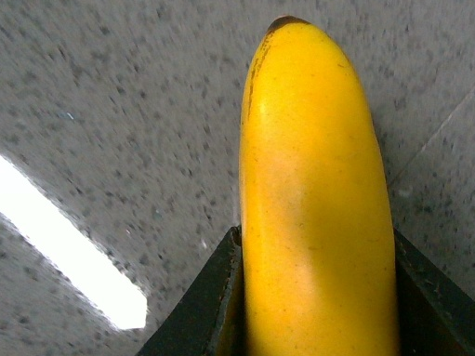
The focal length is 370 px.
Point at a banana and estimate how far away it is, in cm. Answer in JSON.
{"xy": [322, 313], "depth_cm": 7.0}
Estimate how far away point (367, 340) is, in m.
0.071
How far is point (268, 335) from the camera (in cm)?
7.2
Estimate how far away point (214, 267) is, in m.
0.080
